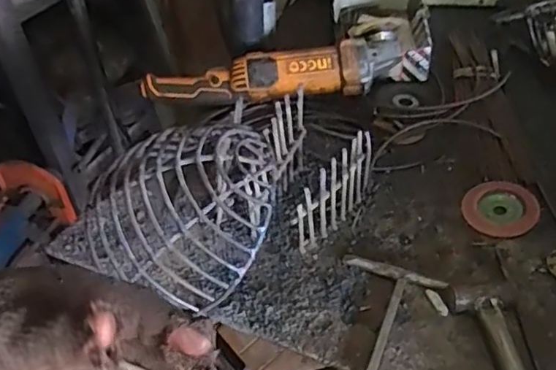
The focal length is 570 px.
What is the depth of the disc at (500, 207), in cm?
71.9
